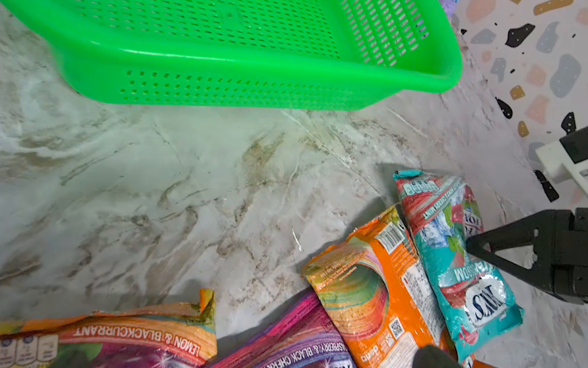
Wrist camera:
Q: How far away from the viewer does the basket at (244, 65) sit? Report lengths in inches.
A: 7.3 in
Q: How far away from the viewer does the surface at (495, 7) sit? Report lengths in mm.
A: 648 mm
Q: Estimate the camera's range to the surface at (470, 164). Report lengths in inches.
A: 18.6 in
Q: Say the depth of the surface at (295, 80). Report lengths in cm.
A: 22.3 cm
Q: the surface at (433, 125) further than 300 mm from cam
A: yes
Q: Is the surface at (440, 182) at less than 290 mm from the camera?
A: no
